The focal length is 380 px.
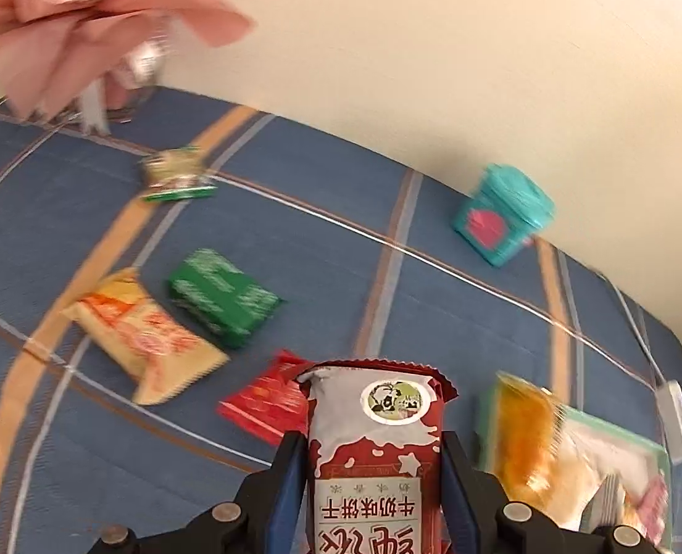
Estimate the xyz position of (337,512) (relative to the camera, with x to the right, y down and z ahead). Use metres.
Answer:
(-0.002, 0.064, 0.089)

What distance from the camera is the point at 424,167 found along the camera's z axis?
1.537ft

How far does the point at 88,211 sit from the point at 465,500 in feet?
1.162

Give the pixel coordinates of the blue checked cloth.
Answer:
[29,426]

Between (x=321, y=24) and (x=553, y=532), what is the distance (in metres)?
0.471

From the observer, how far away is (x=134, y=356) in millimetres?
194

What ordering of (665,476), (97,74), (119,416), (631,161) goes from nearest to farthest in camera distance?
(119,416) < (97,74) < (665,476) < (631,161)

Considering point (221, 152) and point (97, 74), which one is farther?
point (221, 152)

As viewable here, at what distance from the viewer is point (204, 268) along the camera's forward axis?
0.258 metres

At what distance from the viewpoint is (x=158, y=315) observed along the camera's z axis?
21.3 cm

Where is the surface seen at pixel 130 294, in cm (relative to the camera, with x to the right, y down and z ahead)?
(-13.5, 0.6, 21.6)

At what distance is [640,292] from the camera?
49.2cm

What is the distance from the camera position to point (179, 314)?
0.258 meters

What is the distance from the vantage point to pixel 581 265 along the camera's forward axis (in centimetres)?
49.1

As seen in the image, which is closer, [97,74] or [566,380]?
[97,74]

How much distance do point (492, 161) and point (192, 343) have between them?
40.2 cm

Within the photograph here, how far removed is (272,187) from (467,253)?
216 mm

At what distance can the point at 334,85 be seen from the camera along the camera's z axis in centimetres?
41.9
